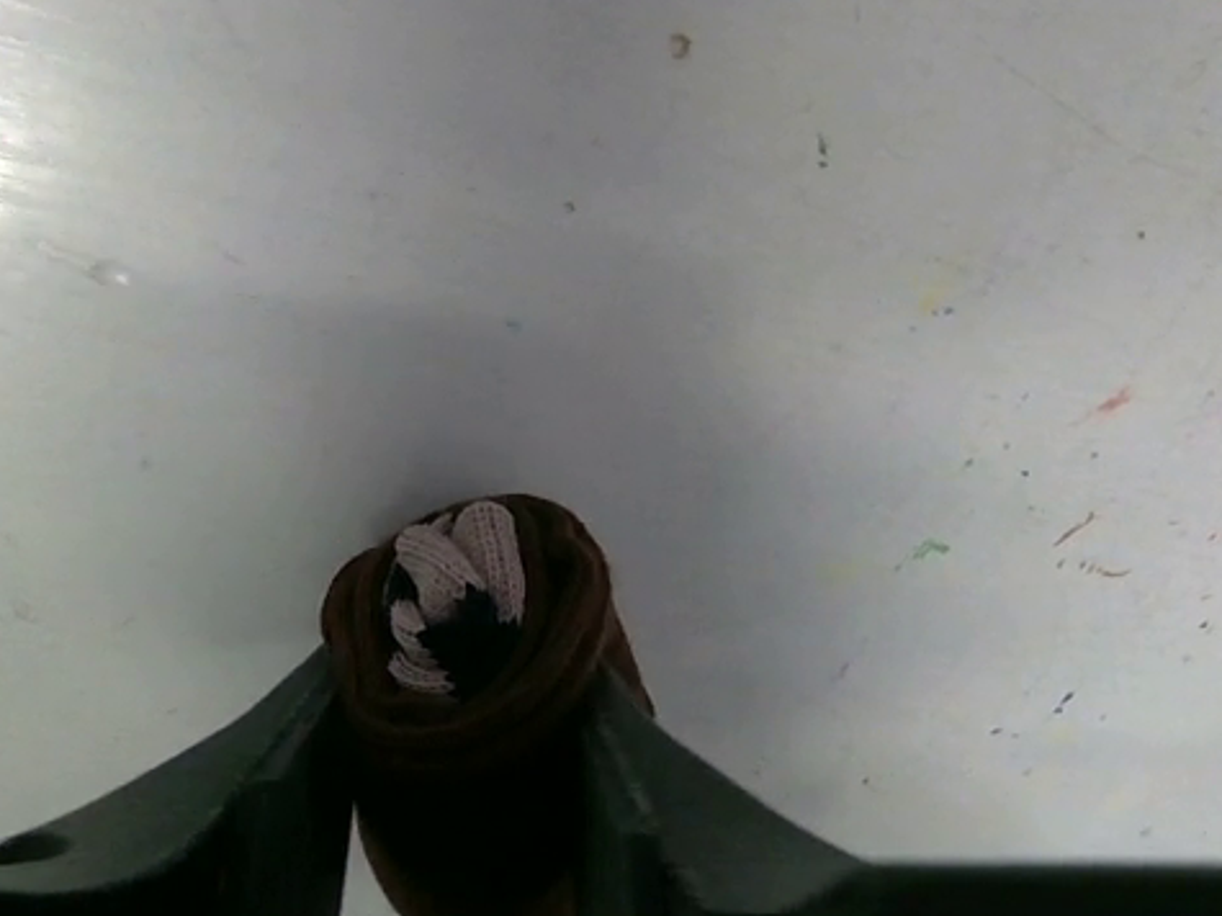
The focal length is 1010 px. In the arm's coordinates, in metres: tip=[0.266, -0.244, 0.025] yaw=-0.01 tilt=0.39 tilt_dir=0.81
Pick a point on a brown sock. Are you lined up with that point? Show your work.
Brown sock: pixel (464, 762)
Where the gripper would land: (463, 669)
Offset right in the picture ≈ -0.006 m
Offset up in the picture ≈ 0.009 m (as if seen from straight overhead; perspective puts the point's pixel below the landing spot)
Picture right, in the arm's axes = (cos(yaw), sin(yaw)) = (cos(-0.01), sin(-0.01)) = (1.000, -0.010)
Picture up, in the arm's axes = (-sin(yaw), cos(yaw)) = (0.010, 1.000)
Move = offset right × picture right + offset up × picture up = -0.006 × (1.000, -0.010) + 0.009 × (0.010, 1.000) = (-0.006, 0.009) m
Target = tip + move = (0.266, -0.244) + (-0.006, 0.009) = (0.260, -0.235) m
Length of the move = √((-0.006)² + 0.009²) = 0.011 m
Lined up (within 0.02 m)? 0.011 < 0.02, so yes
